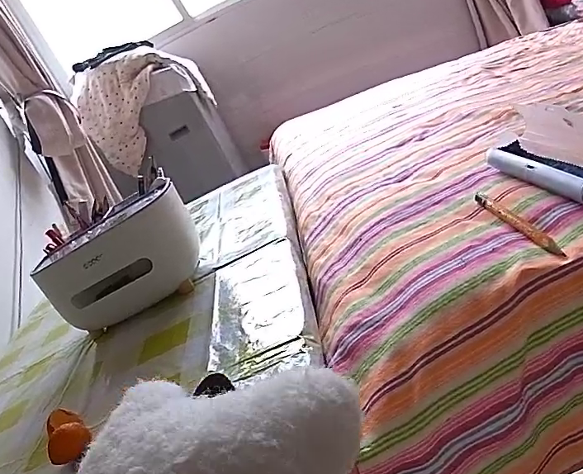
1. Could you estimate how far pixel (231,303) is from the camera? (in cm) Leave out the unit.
51
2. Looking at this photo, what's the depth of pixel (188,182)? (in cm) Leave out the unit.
227
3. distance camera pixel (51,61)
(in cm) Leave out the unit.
241
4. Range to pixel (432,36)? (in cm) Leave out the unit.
269
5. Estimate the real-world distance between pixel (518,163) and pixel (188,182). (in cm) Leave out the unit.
194
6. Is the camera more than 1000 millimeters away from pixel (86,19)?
yes
